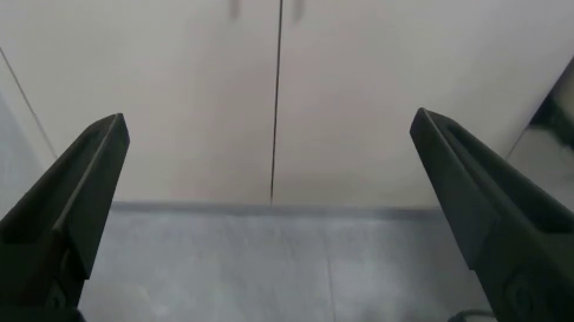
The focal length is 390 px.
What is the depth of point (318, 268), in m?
0.774
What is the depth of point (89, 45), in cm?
53.0
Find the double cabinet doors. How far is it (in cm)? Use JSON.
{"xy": [397, 65], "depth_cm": 53.2}
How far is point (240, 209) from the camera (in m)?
0.849
